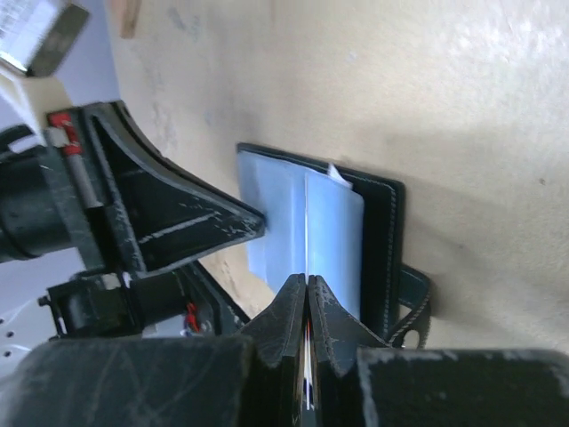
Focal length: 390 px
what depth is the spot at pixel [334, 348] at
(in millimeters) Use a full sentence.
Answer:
The camera's distance to the spot at pixel [334, 348] comes out to 76 mm.
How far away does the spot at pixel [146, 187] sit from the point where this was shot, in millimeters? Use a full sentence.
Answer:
In camera coordinates, the spot at pixel [146, 187] has a depth of 230 mm.
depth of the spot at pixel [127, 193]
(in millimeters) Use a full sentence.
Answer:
Relative to the camera, the spot at pixel [127, 193] sits at a depth of 227 mm.
